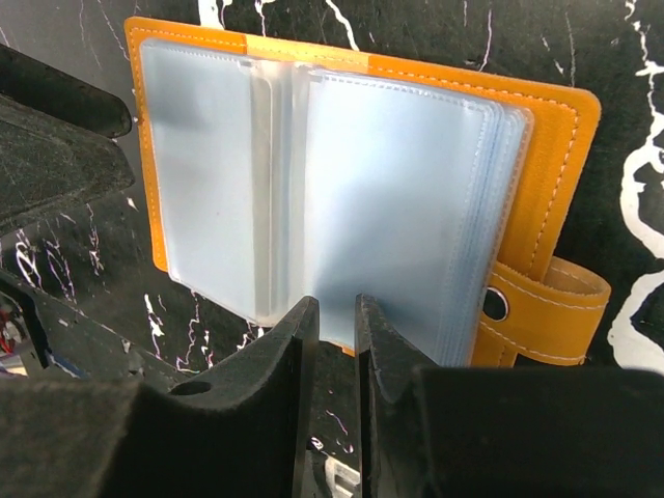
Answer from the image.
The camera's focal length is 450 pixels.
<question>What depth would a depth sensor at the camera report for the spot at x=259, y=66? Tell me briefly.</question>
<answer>13.2 cm, roughly.</answer>
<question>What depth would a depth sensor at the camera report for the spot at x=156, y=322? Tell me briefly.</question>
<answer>24.9 cm, roughly.</answer>
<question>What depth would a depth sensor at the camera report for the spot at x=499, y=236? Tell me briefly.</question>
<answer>10.9 cm, roughly.</answer>
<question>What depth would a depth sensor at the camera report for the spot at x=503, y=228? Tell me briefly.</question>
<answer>10.9 cm, roughly.</answer>
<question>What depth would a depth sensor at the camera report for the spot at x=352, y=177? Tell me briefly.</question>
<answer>12.8 cm, roughly.</answer>
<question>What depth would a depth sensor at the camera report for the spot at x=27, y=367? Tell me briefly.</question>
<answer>40.4 cm, roughly.</answer>
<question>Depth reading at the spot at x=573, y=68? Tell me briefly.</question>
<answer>9.7 cm.</answer>
